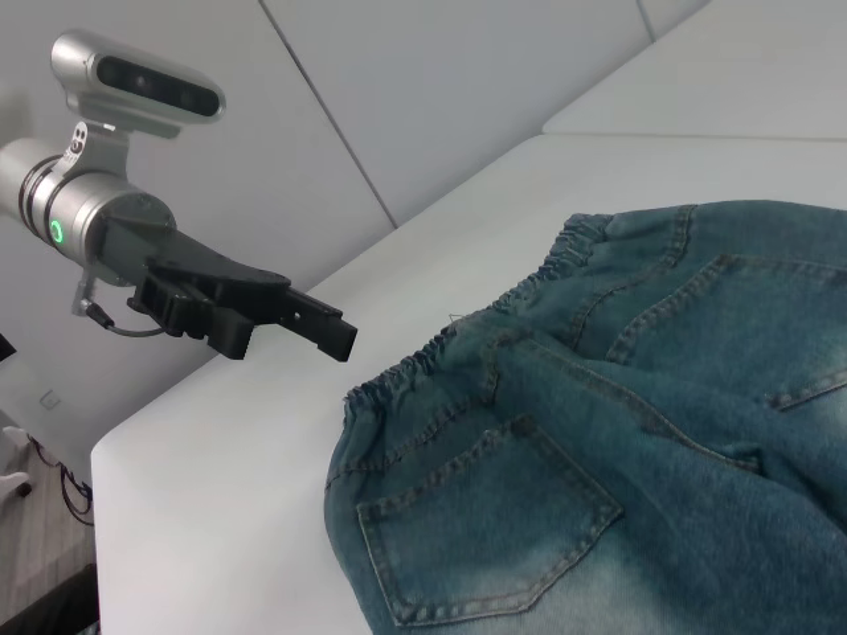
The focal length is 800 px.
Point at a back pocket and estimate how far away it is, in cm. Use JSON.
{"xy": [471, 543], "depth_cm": 42.6}
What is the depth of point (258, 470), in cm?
62.3
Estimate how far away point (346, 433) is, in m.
0.569
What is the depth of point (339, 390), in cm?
66.8
